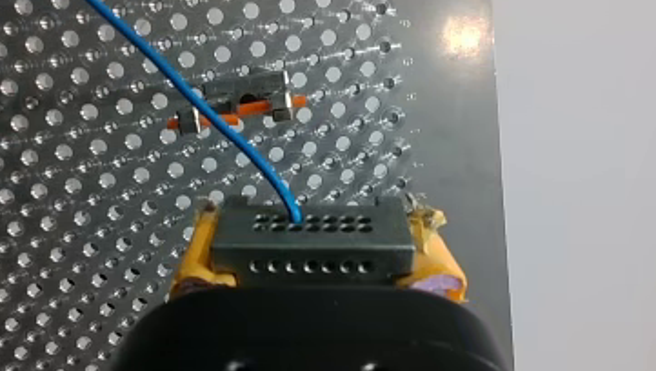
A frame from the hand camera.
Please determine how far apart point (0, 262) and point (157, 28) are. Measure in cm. 17.0 centimeters
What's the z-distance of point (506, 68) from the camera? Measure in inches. 14.7 inches
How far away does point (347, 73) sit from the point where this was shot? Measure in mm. 343 millimeters
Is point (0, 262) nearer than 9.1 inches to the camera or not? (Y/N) N
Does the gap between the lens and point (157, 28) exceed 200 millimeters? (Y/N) Y
